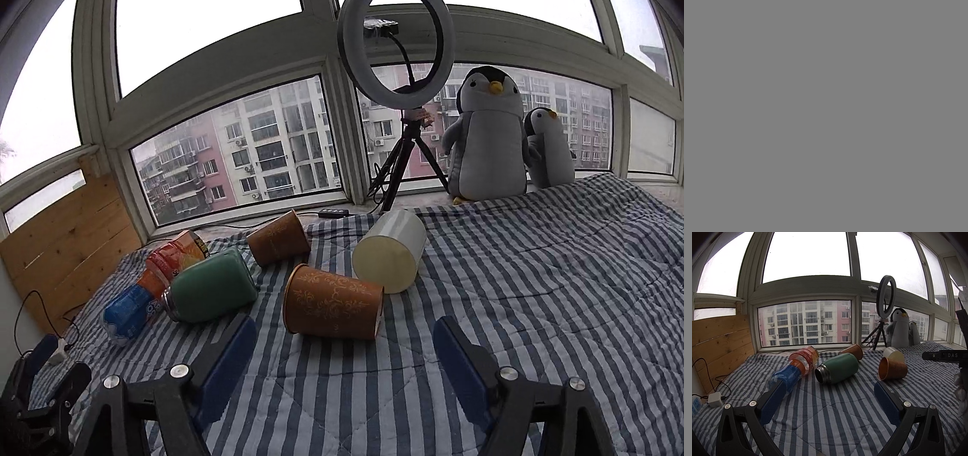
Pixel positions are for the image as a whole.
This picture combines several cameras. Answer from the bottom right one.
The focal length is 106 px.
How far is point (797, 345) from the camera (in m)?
0.68
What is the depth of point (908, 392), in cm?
21.8
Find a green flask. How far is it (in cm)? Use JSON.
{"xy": [837, 368], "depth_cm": 28.2}
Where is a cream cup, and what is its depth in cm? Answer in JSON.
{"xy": [894, 353], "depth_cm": 33.8}
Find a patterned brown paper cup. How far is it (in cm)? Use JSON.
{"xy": [893, 370], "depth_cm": 26.3}
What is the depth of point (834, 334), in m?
0.69
